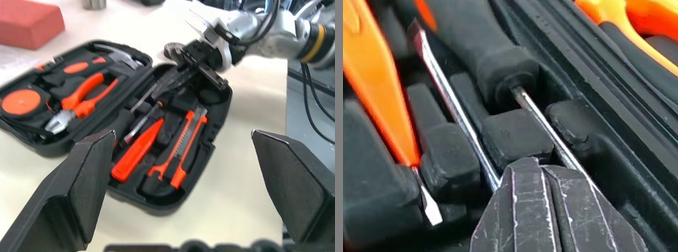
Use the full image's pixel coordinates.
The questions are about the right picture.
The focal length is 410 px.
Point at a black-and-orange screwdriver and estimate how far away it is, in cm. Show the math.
Location: (460, 15)
Opposite edges: (479, 86), (524, 48)
Apparent span = sqrt((524 - 479)**2 + (86 - 48)**2) = 59 px
Real span ~ 2.2 cm
Depth = focal length * real span / apparent span = 410 * 2.2 / 59 = 15.3 cm
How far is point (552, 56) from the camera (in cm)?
15.1
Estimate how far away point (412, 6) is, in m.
0.170
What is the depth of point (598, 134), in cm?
13.3
